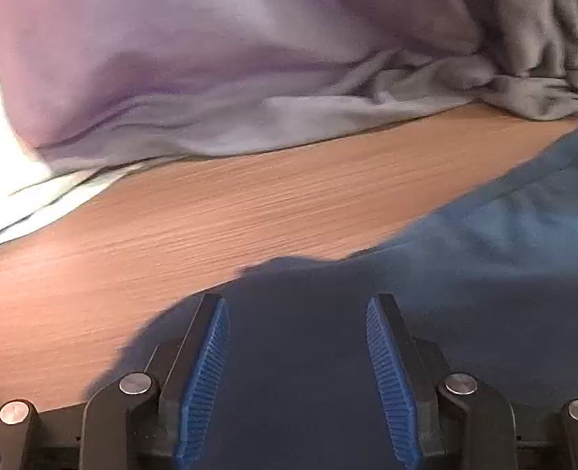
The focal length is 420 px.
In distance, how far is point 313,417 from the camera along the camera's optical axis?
193mm

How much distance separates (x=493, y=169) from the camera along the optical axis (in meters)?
0.331

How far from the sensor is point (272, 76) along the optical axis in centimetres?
40.3

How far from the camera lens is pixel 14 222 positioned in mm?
370

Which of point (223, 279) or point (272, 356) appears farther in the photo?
point (223, 279)

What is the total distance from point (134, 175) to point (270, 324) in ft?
0.861

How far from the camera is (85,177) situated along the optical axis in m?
0.400

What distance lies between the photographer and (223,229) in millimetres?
334

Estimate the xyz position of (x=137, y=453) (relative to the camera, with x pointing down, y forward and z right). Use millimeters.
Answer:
(40, 66, -27)

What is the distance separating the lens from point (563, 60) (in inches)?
14.75

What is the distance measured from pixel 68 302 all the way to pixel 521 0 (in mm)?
479

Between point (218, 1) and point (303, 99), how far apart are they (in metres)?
0.132

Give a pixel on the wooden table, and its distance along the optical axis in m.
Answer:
(234, 213), 0.345 m

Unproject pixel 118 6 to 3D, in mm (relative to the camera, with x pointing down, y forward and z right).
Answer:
(-173, 273, -134)

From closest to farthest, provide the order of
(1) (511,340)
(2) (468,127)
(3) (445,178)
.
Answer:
1. (1) (511,340)
2. (3) (445,178)
3. (2) (468,127)

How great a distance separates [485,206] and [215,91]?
277 millimetres

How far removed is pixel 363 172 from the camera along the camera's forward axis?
1.172 feet

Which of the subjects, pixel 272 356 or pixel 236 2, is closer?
pixel 272 356
